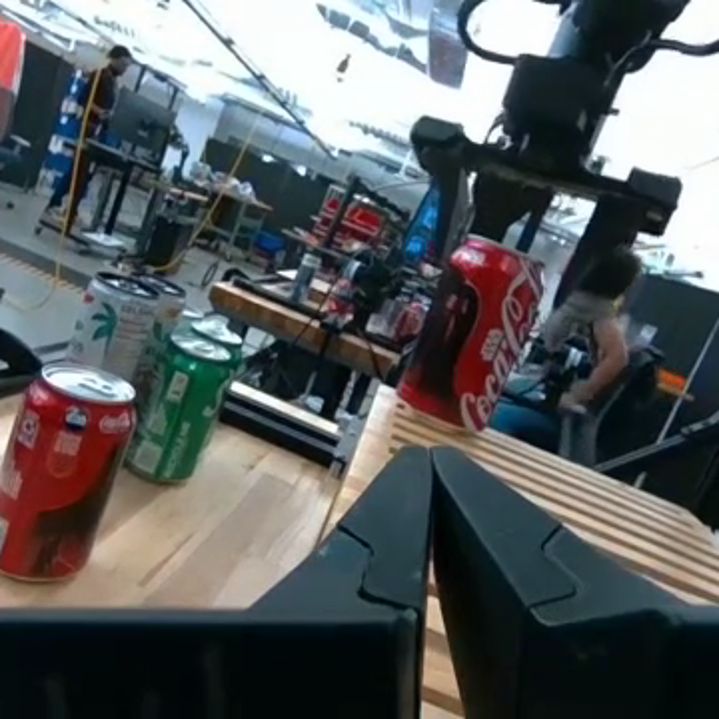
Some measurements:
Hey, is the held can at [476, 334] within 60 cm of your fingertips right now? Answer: yes
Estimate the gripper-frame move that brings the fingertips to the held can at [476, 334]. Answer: right: 5.5 cm, then down: 6.9 cm, then forward: 30.6 cm
